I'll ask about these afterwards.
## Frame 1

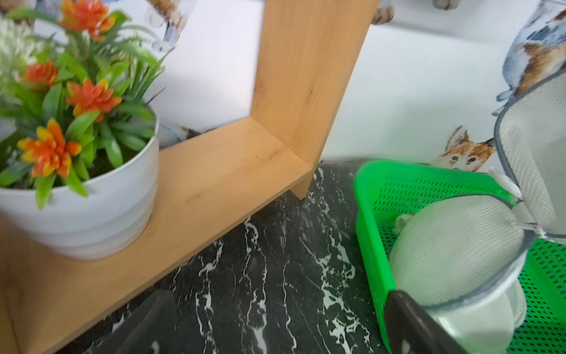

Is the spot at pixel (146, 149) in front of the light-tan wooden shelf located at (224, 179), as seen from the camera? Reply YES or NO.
YES.
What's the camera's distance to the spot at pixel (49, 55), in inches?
Around 6.9in.
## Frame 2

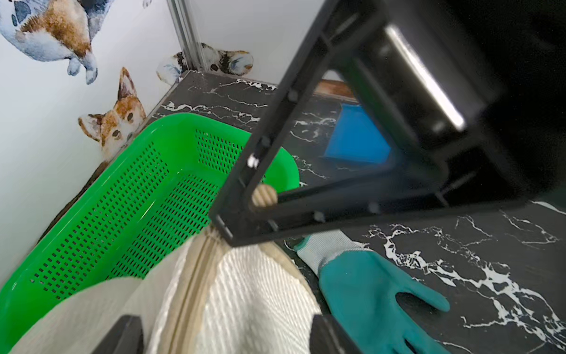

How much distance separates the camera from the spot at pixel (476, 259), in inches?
Around 18.1in.
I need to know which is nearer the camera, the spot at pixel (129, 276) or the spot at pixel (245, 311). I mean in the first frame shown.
The spot at pixel (129, 276).
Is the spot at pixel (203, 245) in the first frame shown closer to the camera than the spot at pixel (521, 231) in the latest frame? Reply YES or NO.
YES.
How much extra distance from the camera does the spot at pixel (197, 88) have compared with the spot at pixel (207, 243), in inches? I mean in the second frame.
Around 23.0in.
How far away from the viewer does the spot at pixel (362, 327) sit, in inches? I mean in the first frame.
Around 13.5in.
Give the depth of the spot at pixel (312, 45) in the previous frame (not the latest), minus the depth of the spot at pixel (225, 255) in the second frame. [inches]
8.1in.
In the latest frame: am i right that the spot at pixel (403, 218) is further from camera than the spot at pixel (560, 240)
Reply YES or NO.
NO.
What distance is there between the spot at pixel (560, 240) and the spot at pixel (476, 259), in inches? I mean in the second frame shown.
Around 4.2in.
